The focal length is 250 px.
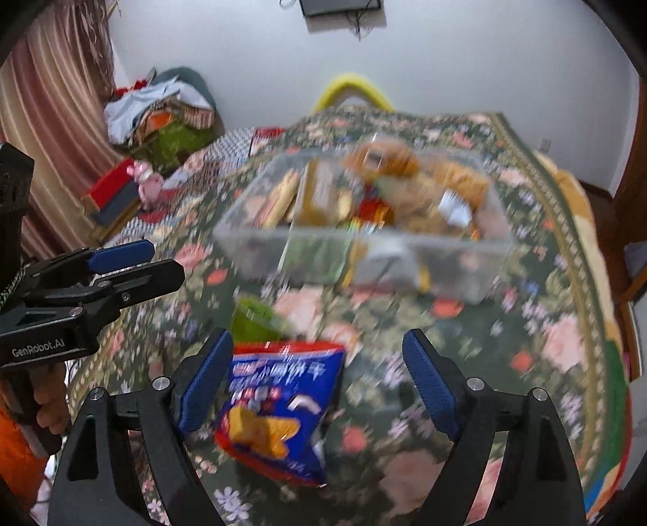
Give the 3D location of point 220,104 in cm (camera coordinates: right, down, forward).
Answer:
(-68.8, -107.5, 135.1)

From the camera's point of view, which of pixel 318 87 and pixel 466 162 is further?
pixel 318 87

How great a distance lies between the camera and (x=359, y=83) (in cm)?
111.9

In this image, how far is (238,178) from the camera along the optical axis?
0.42 m

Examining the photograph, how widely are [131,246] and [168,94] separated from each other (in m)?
1.56

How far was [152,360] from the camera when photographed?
0.22 metres

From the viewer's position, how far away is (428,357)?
8.6 cm

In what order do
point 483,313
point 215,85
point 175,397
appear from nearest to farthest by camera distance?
point 175,397
point 483,313
point 215,85

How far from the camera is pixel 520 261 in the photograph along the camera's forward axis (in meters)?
0.20

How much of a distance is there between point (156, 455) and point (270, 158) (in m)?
0.46

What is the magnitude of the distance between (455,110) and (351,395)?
152.7 cm

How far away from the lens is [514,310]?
0.578ft

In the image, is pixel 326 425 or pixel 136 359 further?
pixel 136 359

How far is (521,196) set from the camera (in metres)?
0.26

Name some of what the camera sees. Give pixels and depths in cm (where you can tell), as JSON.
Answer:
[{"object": "blue-and-red snack bag", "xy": [279, 410], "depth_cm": 13.1}, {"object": "floral bedspread", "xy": [547, 324]}, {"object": "clear plastic box", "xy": [365, 259]}]

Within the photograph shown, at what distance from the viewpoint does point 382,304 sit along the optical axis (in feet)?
0.70

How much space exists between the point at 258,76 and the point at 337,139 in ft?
4.07

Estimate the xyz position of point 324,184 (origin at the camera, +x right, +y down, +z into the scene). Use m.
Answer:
(0.002, -0.078, 0.240)
